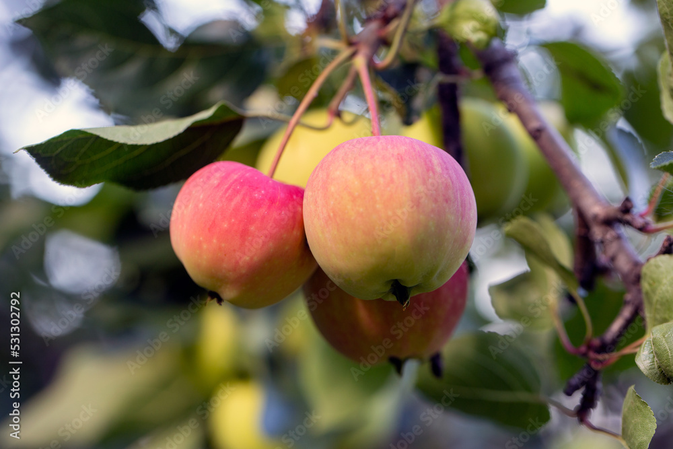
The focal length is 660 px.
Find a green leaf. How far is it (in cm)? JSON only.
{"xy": [138, 151], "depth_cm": 18.1}
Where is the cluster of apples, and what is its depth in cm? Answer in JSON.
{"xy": [337, 237], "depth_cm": 15.0}
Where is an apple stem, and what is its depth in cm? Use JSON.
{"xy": [307, 101], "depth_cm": 18.5}
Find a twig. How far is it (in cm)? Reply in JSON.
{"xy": [583, 204], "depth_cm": 20.4}
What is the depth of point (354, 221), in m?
0.15
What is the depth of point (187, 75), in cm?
27.7
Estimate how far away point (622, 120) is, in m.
0.28
